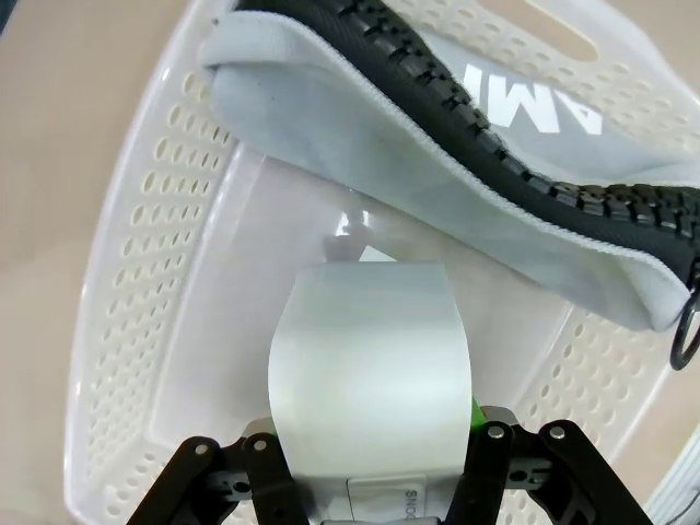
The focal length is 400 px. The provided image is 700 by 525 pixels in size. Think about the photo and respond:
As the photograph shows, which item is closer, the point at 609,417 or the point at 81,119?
the point at 609,417

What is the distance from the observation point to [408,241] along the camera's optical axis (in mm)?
187

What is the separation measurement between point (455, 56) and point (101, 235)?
15.8 cm

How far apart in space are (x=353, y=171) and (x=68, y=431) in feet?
0.52

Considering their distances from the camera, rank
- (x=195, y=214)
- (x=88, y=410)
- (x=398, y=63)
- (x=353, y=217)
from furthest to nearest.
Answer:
(x=353, y=217) → (x=195, y=214) → (x=88, y=410) → (x=398, y=63)

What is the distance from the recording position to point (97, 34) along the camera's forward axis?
6.64 inches

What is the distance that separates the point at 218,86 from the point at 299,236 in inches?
3.49

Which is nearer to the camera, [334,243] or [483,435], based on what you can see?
[483,435]

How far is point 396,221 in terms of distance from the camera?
18.5cm

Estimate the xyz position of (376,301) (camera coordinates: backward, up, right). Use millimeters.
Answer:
(-104, -9, 7)

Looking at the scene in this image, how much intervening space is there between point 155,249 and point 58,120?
12.9cm

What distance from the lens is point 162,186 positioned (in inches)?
5.06

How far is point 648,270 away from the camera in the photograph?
0.09 m

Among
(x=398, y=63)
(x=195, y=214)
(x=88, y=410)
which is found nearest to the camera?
(x=398, y=63)

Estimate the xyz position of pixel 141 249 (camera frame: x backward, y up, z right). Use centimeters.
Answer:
(-13.2, 0.7, -7.7)

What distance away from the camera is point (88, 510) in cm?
13.6

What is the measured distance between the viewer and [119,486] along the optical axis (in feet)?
0.52

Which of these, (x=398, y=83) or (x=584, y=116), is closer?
(x=398, y=83)

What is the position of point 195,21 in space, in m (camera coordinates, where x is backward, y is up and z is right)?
(-0.100, 0.077, -0.048)

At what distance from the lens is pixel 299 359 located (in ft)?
0.30

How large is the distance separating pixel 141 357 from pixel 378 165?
0.455ft

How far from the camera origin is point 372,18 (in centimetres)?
8.1

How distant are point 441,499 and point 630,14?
274mm
